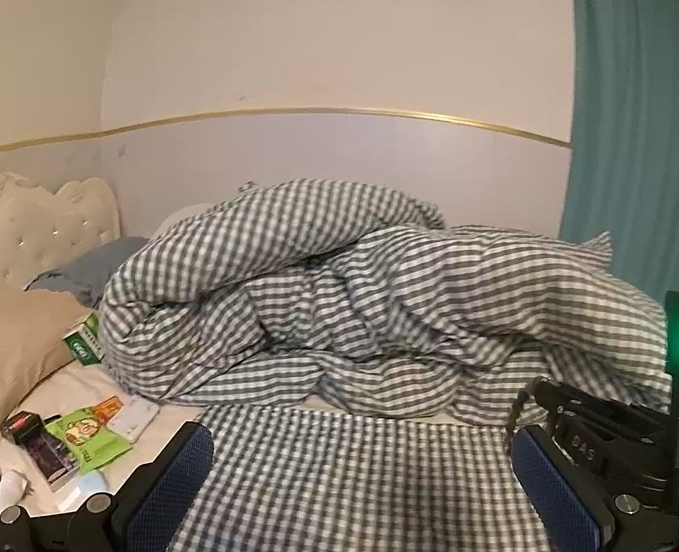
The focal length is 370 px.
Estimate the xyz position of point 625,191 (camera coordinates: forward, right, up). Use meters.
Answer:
(1.245, 1.265, 0.434)

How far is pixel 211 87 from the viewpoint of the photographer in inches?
52.00

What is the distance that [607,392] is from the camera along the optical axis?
0.438 m

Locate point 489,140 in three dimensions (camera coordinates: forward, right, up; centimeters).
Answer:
(125.3, 56.1, 53.7)

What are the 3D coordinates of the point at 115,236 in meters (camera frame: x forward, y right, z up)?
(1.483, -1.052, 0.218)

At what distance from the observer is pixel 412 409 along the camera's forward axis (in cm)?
58.9

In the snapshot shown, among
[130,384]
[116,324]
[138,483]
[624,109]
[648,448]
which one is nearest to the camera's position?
[138,483]

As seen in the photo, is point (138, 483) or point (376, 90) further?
point (376, 90)

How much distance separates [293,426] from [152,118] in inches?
58.13

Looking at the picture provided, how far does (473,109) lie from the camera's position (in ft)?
4.029

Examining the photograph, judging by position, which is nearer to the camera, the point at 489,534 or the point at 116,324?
the point at 489,534

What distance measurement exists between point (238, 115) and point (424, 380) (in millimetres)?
1250

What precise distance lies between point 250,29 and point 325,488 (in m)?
1.565

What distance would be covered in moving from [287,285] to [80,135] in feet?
4.748

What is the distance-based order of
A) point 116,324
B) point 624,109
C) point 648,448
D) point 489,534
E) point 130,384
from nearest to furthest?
point 648,448 → point 489,534 → point 116,324 → point 130,384 → point 624,109

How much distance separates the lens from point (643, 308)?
1.385 feet

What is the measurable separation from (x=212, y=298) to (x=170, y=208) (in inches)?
43.46

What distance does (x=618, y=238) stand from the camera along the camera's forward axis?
1319 millimetres

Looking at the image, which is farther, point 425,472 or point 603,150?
point 603,150

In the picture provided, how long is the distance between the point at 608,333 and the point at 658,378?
111mm

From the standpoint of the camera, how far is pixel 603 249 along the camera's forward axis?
93.3 centimetres

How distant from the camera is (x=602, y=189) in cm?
126.8

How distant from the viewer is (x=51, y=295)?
778 millimetres
